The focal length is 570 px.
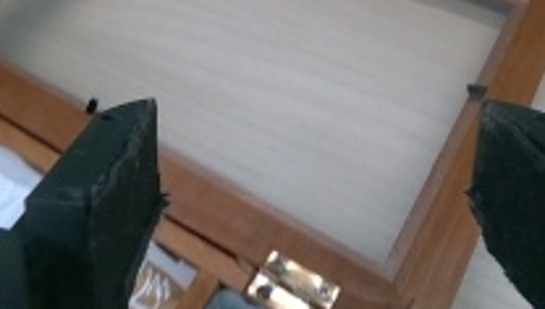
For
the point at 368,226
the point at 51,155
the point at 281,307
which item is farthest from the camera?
the point at 368,226

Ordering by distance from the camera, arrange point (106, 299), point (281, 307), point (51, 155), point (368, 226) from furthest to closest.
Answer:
point (368, 226), point (51, 155), point (281, 307), point (106, 299)

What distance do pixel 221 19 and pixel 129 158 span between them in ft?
0.716

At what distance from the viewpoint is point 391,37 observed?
0.275 metres

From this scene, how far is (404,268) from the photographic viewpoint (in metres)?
0.181

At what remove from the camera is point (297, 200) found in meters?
0.242

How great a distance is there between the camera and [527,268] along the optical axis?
0.265 ft

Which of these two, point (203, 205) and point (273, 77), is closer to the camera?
point (203, 205)

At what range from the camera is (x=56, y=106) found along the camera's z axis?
21.7 cm

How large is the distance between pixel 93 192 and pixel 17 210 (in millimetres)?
156

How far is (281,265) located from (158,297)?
0.139 ft

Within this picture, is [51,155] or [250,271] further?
[51,155]

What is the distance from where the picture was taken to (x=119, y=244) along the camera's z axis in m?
0.079

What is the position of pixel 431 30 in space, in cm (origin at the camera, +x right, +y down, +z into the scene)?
(7.7, -6.1, 27.5)

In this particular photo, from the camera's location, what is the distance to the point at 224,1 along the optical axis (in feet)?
0.964

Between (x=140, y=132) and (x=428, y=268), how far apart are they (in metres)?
0.122

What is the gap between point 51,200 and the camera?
69 millimetres

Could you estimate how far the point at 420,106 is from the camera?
10.11 inches

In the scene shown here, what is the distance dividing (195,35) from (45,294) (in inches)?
8.95

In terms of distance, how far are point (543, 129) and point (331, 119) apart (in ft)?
0.585

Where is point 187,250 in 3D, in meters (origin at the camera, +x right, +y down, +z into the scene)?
(-0.027, 0.030, 0.183)

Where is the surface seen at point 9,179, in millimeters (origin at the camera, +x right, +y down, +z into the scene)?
(-100, 9, 217)

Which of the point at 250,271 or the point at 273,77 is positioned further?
the point at 273,77
